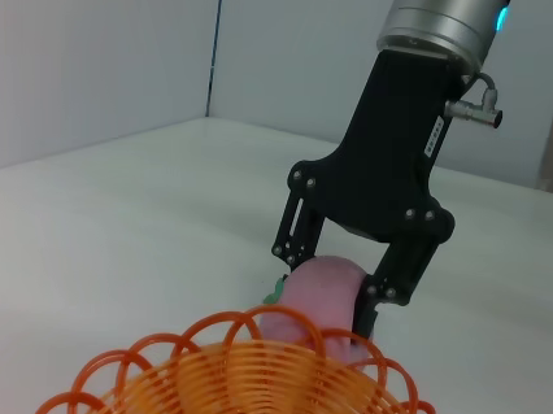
In this image, which is closer: the white wall at <65, 5> or the spot at pixel <427, 147>?
Answer: spot at pixel <427, 147>
Compute the depth of the spot at pixel <96, 8> in camera coordinates. Answer in inches.
Answer: 31.0
So how far is the spot at pixel <96, 8> from the white wall at <65, 5>? Answer in inches.
Answer: 2.0
How far away does the spot at pixel <17, 87> sit from the point where this was shot? Answer in inches.
Answer: 27.9
So how far away from us is the spot at pixel <262, 293> in this picture? Answer in inches.
Answer: 21.4
